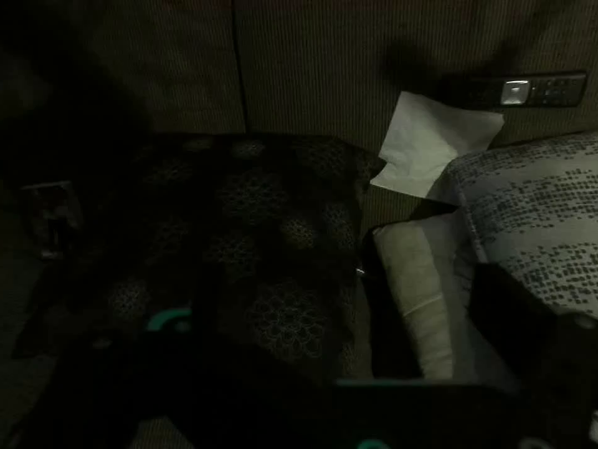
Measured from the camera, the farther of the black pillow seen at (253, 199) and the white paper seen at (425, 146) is the white paper.
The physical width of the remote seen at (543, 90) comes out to 46 mm.
